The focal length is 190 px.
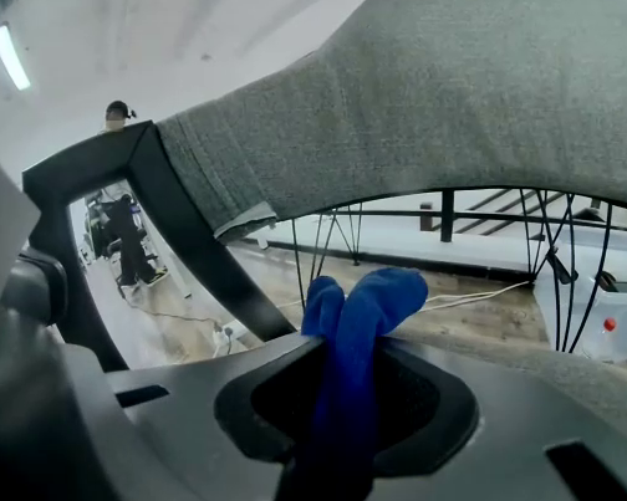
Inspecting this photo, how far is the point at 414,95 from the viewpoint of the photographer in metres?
0.112

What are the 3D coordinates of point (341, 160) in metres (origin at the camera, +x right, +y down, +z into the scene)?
(0.022, -0.076, 0.148)

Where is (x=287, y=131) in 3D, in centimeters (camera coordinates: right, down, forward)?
(-2.3, -9.5, 13.7)

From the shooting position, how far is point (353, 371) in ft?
0.290

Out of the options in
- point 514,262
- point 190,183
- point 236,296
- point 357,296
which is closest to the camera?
point 357,296

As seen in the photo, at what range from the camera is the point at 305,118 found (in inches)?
5.34

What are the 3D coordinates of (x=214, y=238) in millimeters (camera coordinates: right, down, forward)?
(-82, -10, 151)

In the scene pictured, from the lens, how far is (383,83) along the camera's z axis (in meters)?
0.117

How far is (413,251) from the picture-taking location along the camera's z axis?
821mm

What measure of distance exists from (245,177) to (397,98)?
0.140 meters

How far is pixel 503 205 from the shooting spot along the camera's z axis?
1301 millimetres

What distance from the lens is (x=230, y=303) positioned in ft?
0.564

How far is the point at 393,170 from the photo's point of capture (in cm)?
14.3

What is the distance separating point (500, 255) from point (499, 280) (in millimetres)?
111

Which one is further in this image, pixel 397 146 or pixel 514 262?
pixel 514 262

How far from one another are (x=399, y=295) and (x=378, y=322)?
0.074ft

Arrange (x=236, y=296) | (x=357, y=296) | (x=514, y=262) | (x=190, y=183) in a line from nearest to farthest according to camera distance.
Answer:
(x=357, y=296) < (x=190, y=183) < (x=236, y=296) < (x=514, y=262)

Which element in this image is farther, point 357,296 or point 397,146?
point 397,146

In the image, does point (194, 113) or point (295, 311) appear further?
point (295, 311)

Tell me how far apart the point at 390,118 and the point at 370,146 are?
0.096 ft

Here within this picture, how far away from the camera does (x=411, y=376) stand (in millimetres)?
62

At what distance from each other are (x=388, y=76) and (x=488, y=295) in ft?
2.687

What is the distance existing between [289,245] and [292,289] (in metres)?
0.484
